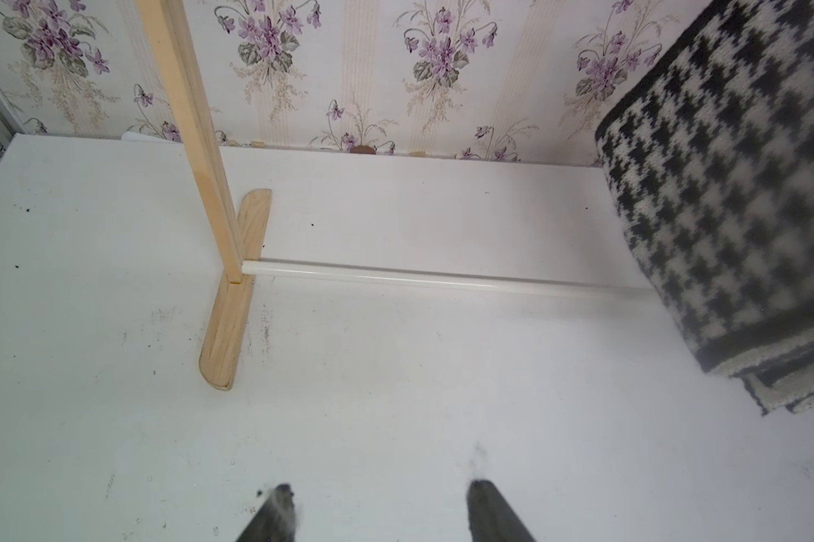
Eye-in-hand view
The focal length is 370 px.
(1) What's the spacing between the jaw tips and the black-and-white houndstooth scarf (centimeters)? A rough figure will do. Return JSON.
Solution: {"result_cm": 29}
